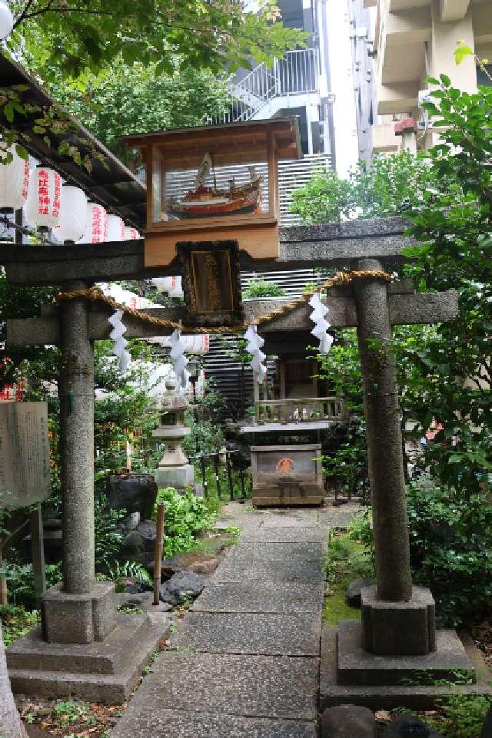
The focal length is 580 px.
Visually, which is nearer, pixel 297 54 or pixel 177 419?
pixel 177 419

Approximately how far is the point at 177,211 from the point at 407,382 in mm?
3013

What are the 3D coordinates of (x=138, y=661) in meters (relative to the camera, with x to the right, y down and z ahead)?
(-1.03, 2.82, 5.57)

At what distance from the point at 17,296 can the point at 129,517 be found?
3.91 m

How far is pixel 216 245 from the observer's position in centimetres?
546

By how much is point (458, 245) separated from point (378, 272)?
1.45 meters

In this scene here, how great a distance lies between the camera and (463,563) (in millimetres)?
6078

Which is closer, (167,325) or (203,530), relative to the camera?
(167,325)

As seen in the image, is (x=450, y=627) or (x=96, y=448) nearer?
(x=450, y=627)

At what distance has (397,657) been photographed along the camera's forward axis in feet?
16.7

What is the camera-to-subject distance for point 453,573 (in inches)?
243

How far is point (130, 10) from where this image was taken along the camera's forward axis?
16.3 feet

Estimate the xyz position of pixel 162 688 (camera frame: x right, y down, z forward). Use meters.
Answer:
(-0.76, 2.92, 5.29)

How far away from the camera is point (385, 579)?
17.5 feet

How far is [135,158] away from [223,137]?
13.2 ft

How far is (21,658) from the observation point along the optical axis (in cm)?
550

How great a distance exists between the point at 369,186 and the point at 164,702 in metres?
9.23

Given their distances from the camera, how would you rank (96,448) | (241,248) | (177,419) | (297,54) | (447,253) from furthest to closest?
(297,54) → (177,419) → (96,448) → (241,248) → (447,253)

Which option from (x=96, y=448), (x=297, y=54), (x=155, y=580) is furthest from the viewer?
(x=297, y=54)

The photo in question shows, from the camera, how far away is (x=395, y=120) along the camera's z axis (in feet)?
63.6

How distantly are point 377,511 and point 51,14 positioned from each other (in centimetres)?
550

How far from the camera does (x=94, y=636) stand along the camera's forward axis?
5707 mm

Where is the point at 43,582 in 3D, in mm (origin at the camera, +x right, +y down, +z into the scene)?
(-2402, 2535, 6863)
